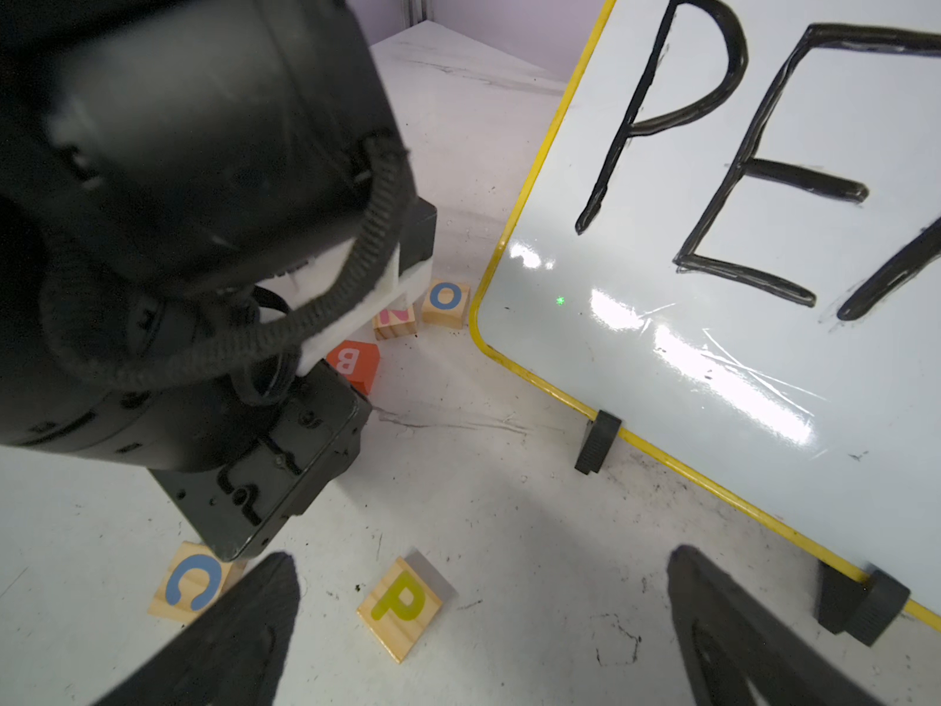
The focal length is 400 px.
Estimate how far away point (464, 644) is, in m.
0.193
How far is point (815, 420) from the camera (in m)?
0.196
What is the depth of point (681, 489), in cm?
23.7
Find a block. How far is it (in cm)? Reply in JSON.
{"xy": [400, 606], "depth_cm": 18.8}
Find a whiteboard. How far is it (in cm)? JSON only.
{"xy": [831, 393], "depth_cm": 19.4}
